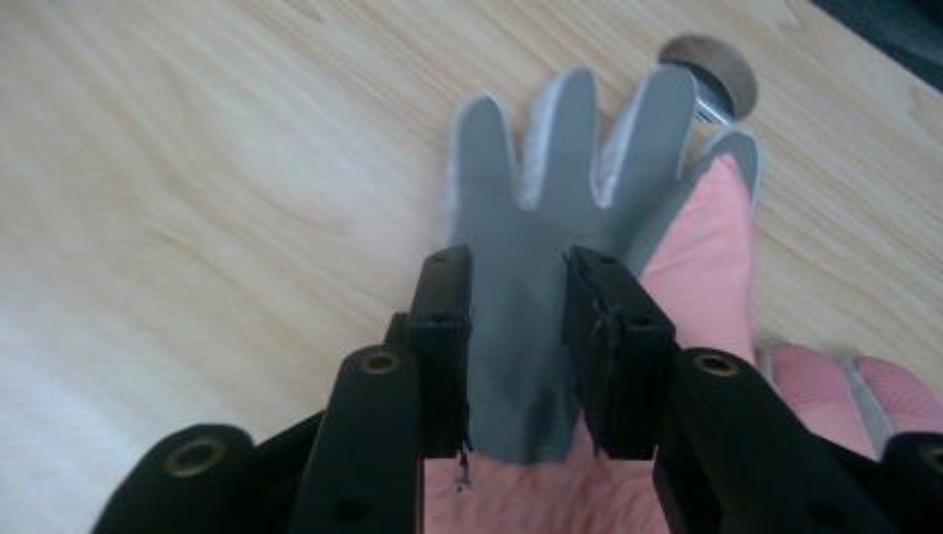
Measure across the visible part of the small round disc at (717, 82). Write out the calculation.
Actual size ≈ 4.9 cm
Opposite edges: (683, 34), (742, 117)
Apparent size = √((742 - 683)² + (117 - 34)²) = 102 px
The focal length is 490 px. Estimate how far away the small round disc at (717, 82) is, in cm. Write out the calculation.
Distance = focal length · actual size / apparent size = 490 · 4.9 / 102 = 23.5 cm
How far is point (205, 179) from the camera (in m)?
0.17
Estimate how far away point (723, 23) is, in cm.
23.5
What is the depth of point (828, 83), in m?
0.23
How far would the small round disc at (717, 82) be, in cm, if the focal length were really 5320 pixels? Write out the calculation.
Distance = focal length · actual size / apparent size = 5320 · 4.9 / 102 = 255.6 cm
